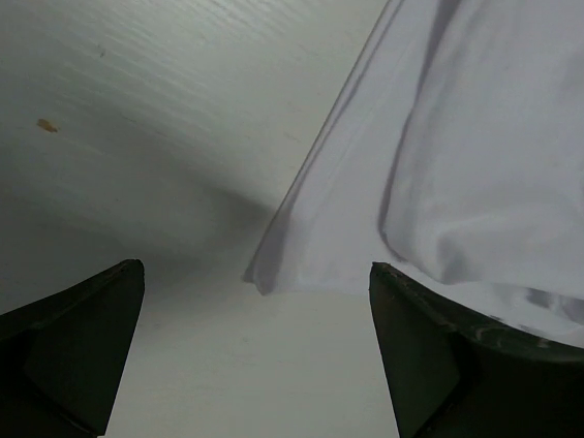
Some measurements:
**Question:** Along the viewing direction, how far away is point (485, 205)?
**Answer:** approx. 251 mm

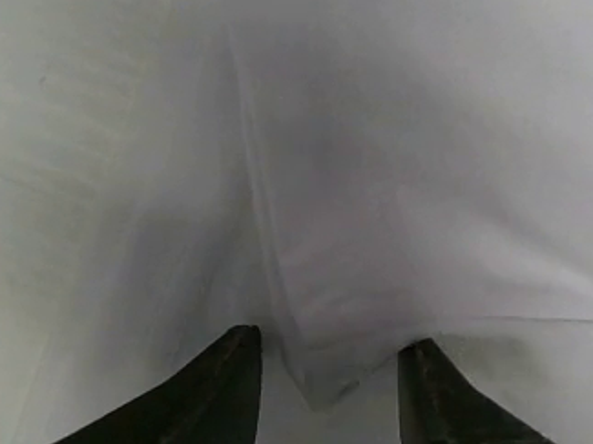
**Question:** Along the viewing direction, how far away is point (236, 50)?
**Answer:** approx. 134 mm

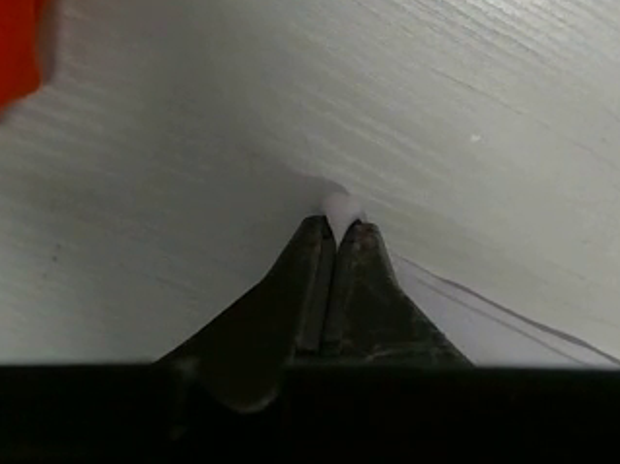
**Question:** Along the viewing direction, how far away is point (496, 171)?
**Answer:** approx. 149 mm

